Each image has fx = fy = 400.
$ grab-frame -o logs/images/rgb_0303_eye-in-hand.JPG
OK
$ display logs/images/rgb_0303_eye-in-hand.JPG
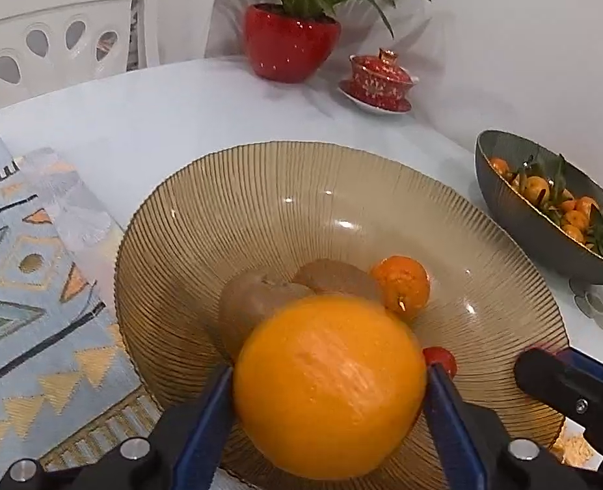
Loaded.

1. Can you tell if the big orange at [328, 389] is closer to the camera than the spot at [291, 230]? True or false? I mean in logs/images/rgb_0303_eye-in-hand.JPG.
true
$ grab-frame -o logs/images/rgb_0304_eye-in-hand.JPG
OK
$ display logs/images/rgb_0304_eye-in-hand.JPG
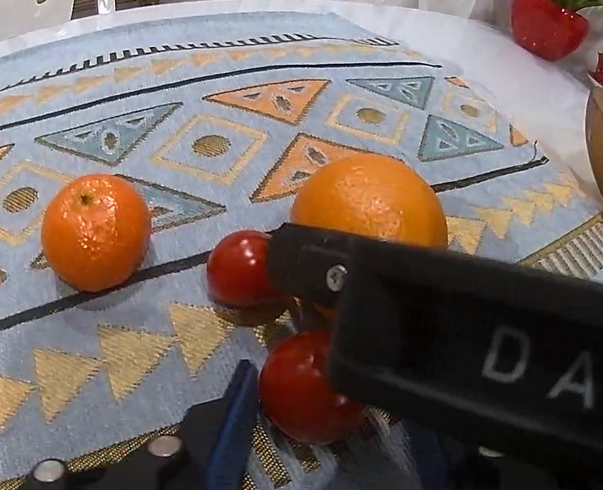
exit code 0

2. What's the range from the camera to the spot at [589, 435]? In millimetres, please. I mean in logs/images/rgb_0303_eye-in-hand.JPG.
About 97 millimeters.
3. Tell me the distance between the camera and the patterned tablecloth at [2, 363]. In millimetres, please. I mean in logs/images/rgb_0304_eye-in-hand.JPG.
Its depth is about 110 millimeters.
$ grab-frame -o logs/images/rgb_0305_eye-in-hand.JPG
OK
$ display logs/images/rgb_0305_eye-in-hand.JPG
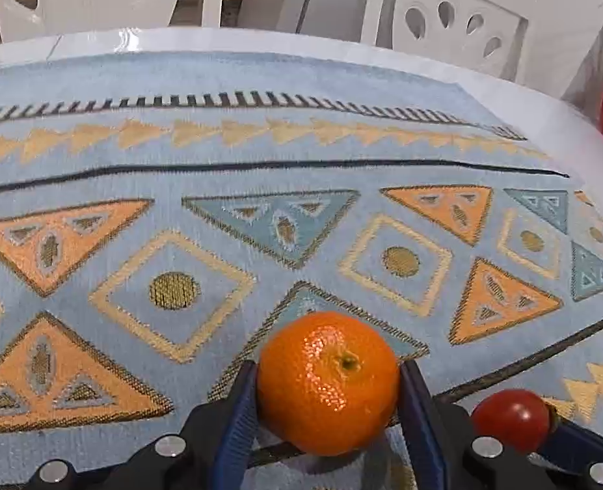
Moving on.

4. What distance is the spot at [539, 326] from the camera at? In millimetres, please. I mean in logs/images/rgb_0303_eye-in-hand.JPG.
Maybe 234 millimeters.
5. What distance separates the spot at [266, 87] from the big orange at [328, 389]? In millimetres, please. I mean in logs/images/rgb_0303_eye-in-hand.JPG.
Straight line: 570 millimeters.
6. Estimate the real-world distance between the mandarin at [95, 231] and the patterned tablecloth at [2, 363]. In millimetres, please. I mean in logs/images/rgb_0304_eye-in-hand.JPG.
Best guess: 60 millimeters.
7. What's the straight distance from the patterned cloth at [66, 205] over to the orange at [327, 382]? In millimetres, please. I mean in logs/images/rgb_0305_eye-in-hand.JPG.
Around 133 millimeters, point to point.
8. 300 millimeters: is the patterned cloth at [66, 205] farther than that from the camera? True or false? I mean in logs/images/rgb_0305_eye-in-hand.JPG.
false
